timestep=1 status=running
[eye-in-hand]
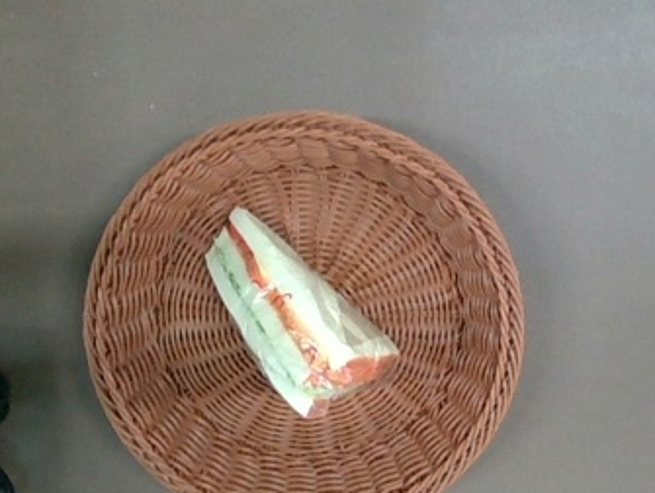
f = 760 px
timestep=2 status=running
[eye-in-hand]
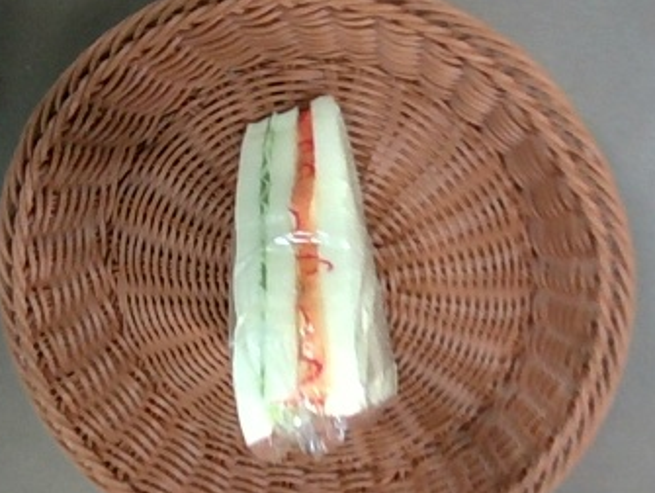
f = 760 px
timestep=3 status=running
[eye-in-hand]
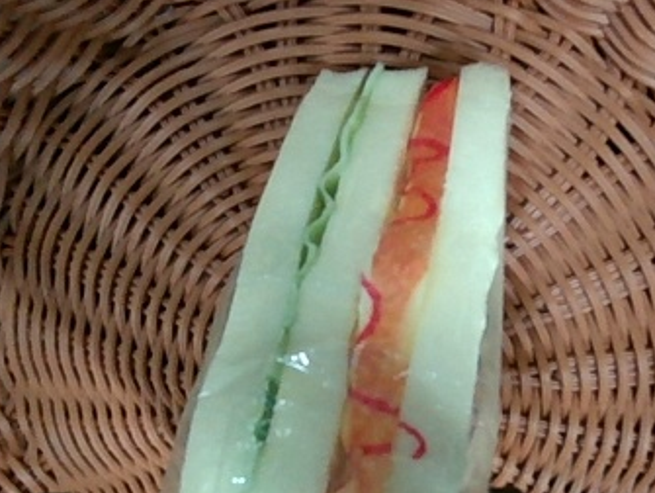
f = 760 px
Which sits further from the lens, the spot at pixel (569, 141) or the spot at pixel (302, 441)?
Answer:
the spot at pixel (569, 141)
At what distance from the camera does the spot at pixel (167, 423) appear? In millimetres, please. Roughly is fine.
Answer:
about 230 millimetres
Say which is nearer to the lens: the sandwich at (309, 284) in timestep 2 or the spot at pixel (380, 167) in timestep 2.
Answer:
the sandwich at (309, 284) in timestep 2
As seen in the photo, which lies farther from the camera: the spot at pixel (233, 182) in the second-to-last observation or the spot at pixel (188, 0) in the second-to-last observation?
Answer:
the spot at pixel (233, 182) in the second-to-last observation
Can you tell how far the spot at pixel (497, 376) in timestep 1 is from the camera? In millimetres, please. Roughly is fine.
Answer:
about 505 millimetres
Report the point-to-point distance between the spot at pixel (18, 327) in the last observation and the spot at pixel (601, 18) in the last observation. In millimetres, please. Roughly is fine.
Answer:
about 182 millimetres
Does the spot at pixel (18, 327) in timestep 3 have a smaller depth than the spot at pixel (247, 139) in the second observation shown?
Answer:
yes
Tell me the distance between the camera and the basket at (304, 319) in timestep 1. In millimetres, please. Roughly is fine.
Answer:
about 453 millimetres
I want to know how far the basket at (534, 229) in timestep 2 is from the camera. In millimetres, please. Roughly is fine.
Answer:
about 362 millimetres
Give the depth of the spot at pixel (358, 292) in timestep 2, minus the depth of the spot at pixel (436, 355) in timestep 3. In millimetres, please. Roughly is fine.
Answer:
169 millimetres
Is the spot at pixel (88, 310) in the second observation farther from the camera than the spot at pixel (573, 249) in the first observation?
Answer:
no
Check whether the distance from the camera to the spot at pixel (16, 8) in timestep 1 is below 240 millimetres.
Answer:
no
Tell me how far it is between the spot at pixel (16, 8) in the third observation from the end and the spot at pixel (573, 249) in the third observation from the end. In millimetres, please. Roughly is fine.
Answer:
about 425 millimetres
